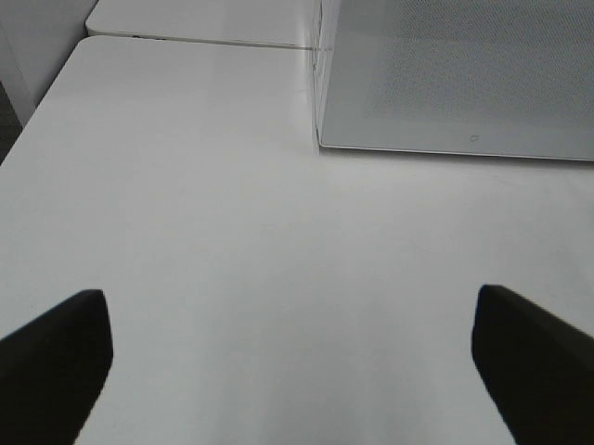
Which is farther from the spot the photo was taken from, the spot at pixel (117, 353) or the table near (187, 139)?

The table near (187, 139)

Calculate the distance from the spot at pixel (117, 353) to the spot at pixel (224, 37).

Around 50.2 centimeters

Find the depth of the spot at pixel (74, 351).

Around 10.1 centimeters

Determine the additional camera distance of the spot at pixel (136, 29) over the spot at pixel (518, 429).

Around 60.1 centimeters

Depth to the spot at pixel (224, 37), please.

Around 70.1 centimeters

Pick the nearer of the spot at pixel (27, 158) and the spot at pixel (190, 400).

The spot at pixel (190, 400)

